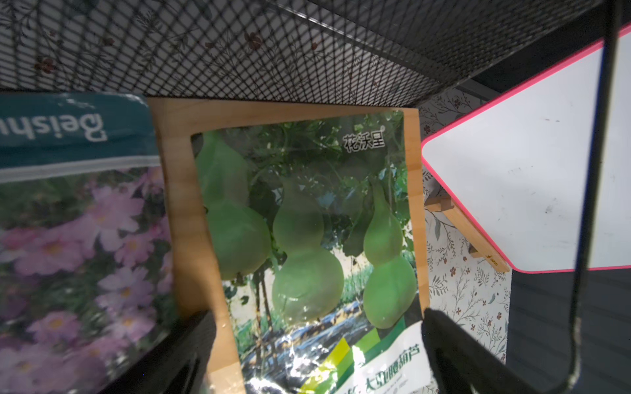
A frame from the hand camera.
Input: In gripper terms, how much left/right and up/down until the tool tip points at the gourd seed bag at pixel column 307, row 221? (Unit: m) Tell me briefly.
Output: 0.004 m left and 0.024 m up, then it's aligned.
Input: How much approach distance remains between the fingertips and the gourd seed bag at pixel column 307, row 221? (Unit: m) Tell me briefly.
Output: About 0.036 m.
